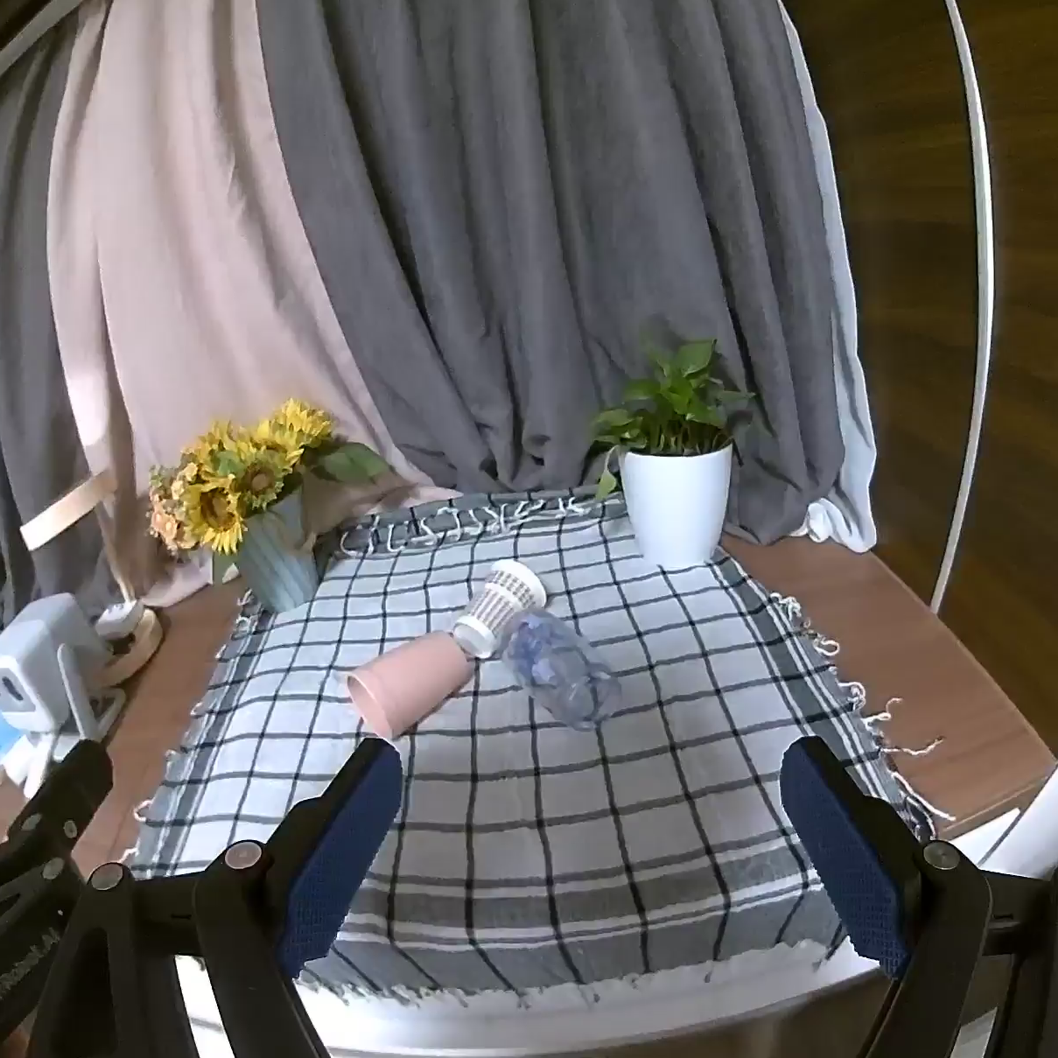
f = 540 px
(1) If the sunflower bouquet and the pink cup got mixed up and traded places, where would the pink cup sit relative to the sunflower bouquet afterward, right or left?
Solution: left
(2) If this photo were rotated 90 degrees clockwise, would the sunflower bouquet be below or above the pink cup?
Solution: above
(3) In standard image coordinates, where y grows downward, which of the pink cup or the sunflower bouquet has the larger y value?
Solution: the pink cup
